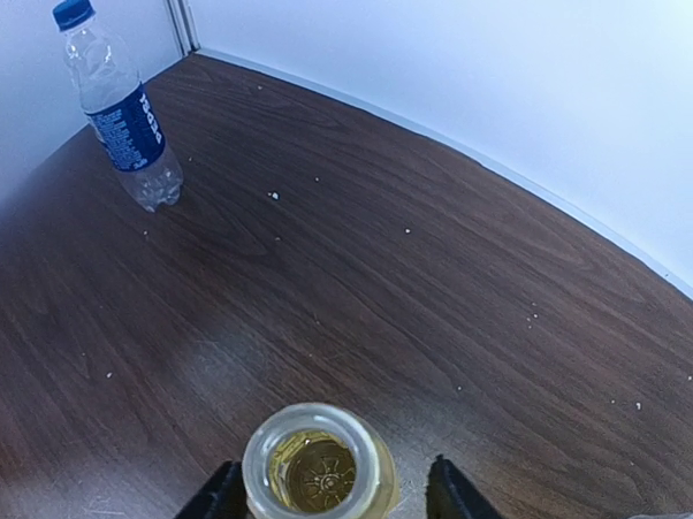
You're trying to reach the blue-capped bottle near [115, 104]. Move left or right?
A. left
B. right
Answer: A. left
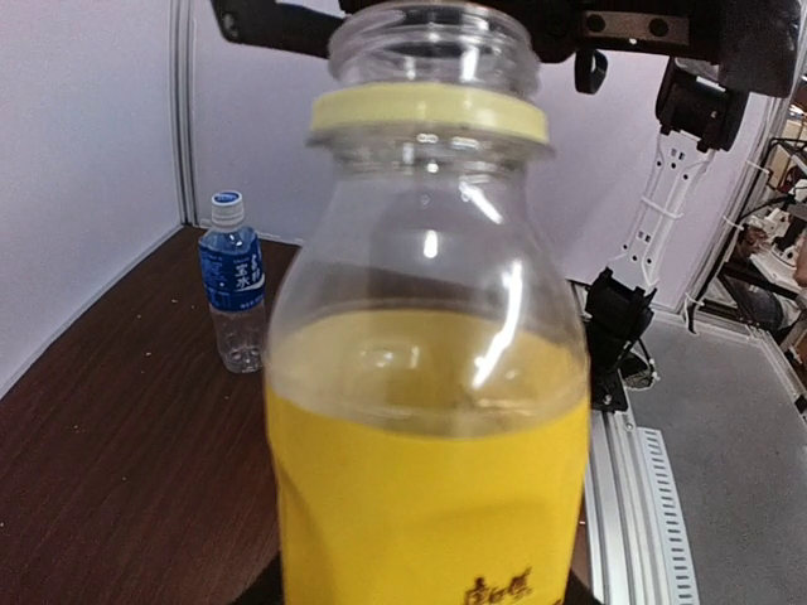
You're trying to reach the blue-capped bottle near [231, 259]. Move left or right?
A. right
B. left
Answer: B. left
